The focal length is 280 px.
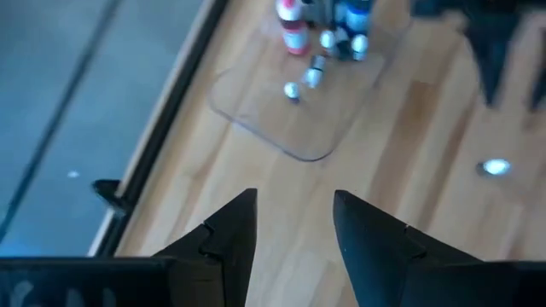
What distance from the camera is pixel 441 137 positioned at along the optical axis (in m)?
0.368

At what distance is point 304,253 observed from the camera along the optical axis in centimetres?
38.0

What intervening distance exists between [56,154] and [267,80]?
1.640 metres

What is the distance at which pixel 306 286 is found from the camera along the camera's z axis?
0.372 m

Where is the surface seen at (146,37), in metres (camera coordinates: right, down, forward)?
(-0.724, -0.671, 1.545)

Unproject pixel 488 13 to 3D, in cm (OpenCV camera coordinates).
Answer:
(17.1, -11.4, 21.8)

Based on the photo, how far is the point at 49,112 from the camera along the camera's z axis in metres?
1.588

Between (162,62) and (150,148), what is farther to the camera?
(162,62)

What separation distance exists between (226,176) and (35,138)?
68.92 inches

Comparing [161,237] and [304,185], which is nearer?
[304,185]

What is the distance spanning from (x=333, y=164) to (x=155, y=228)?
0.288m

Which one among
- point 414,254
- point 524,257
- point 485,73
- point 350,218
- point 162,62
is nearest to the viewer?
point 414,254

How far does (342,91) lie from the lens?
1.330 feet

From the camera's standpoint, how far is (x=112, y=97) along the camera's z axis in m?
1.524

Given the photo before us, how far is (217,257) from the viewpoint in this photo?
0.188 ft

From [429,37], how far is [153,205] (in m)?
0.484

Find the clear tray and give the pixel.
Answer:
(281,119)

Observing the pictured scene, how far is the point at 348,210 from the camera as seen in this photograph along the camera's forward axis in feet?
0.292
